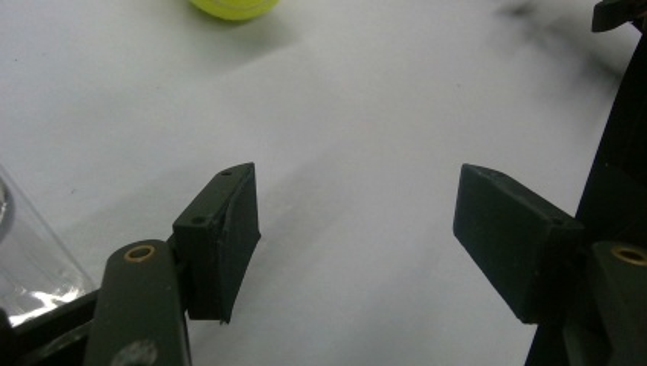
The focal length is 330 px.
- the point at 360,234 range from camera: 0.16 metres
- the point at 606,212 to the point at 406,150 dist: 0.15 metres
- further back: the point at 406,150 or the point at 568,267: the point at 406,150
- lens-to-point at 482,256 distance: 0.09 metres
